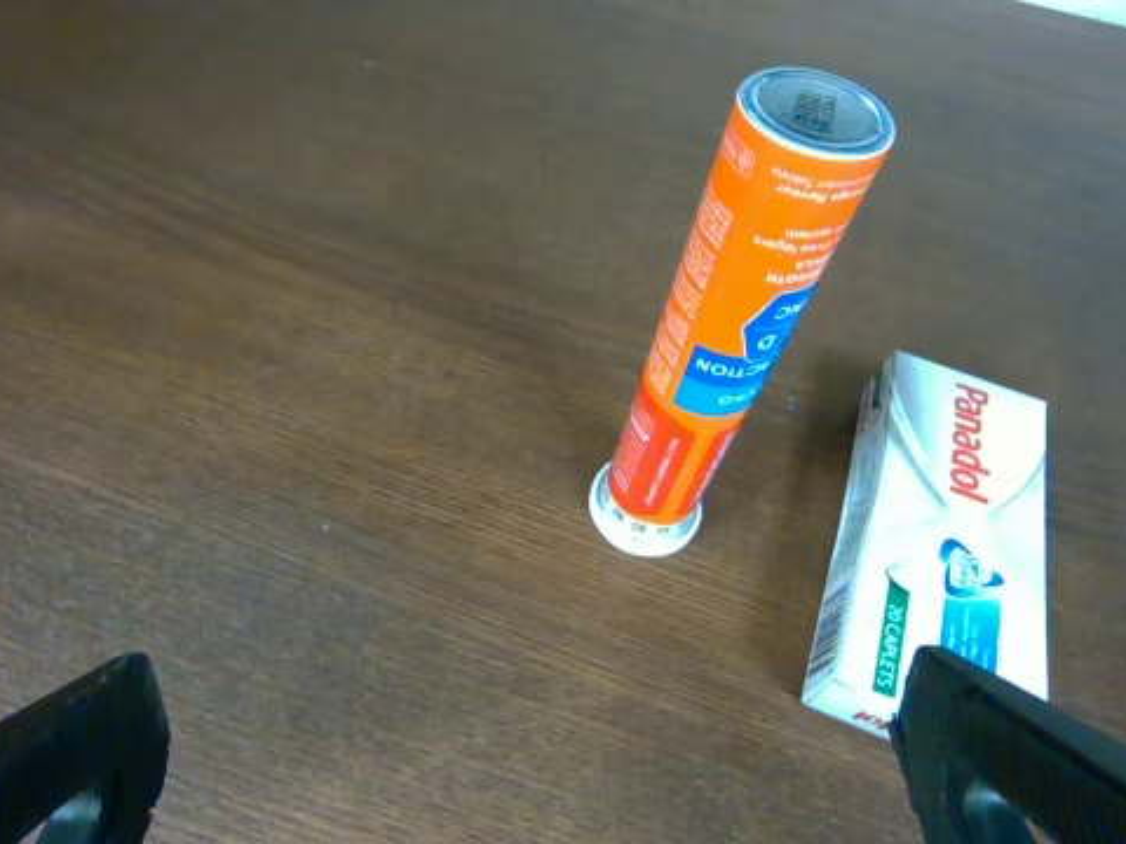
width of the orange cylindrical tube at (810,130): 2.7cm.
